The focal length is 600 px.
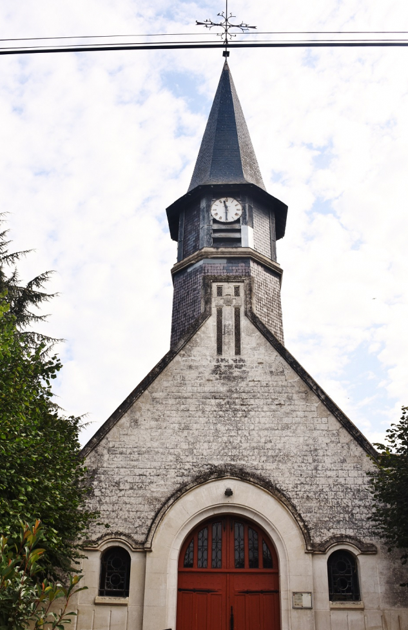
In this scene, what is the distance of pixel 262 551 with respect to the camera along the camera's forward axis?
1321 centimetres

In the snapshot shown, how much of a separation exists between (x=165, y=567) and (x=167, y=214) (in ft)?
39.2

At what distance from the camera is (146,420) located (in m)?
14.1

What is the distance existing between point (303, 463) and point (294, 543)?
1741 millimetres

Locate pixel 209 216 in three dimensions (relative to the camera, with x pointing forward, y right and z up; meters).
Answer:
(18.64, 0.16, 3.07)

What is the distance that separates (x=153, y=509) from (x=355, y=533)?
4.41 m

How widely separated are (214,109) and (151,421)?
14.2m

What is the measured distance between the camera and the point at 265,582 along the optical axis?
1288 centimetres

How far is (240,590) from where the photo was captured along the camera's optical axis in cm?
1281

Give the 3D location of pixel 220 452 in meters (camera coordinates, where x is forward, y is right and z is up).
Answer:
(13.71, 0.37, -3.17)

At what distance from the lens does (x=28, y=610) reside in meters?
6.13

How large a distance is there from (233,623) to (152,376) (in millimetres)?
5688

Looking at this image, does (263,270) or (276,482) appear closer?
(276,482)

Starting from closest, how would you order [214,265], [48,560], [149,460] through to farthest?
[48,560] → [149,460] → [214,265]

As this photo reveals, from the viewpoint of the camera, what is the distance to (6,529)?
372 inches

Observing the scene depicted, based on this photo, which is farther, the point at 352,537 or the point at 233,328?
the point at 233,328

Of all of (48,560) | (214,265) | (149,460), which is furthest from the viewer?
(214,265)

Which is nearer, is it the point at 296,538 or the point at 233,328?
the point at 296,538

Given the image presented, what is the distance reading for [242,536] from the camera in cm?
1337

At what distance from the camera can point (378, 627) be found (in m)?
12.1

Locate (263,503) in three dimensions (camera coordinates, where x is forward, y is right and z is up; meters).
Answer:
(13.21, 1.33, -4.17)

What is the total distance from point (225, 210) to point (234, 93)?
303 inches

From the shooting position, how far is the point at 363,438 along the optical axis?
13.8m
